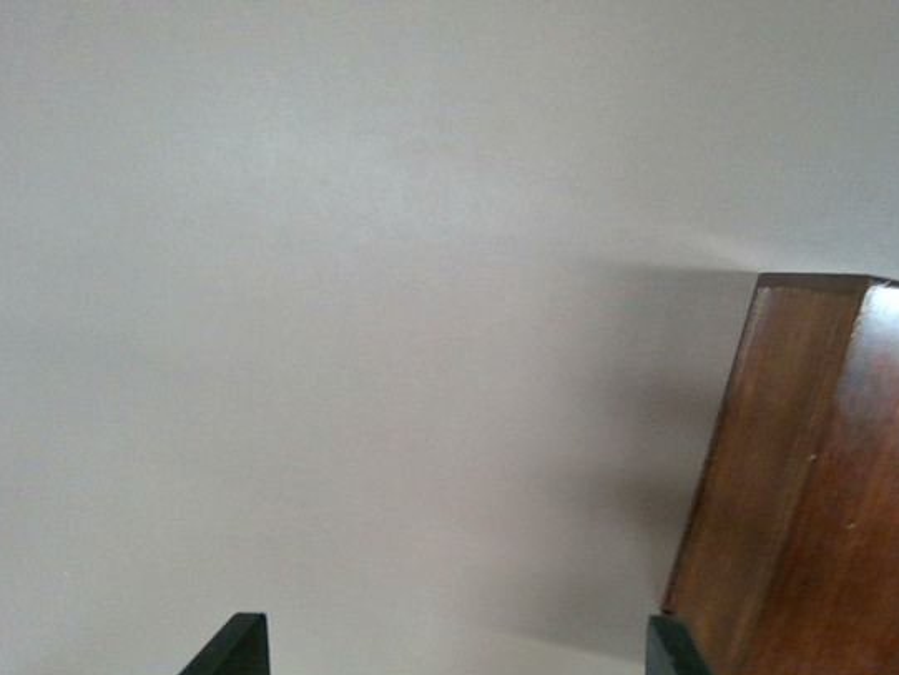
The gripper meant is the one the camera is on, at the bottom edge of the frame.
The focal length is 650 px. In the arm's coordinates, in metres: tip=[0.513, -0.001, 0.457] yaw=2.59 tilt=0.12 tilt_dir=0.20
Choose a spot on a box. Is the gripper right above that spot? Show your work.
Box: pixel (856, 534)
Where the gripper would land: (528, 390)
Gap right in the picture ~ 0.216 m
Gap up in the picture ~ -0.063 m
Picture right, in the arm's axes = (cos(yaw), sin(yaw)) = (cos(2.59), sin(2.59)) = (-0.852, 0.524)
Picture up, in the arm's axes = (-sin(yaw), cos(yaw)) = (-0.524, -0.852)
Move = gap right * picture right + gap up * picture up = 0.216 * (-0.852, 0.524) + (-0.063) * (-0.524, -0.852) = (-0.151, 0.167) m
New position = tip + move = (0.513, -0.001) + (-0.151, 0.167) = (0.362, 0.166) m
Distance to move = sqrt((-0.151)**2 + 0.167**2) = 0.225 m
Lined up (within 0.02 m)? 0.225 >= 0.02, so no
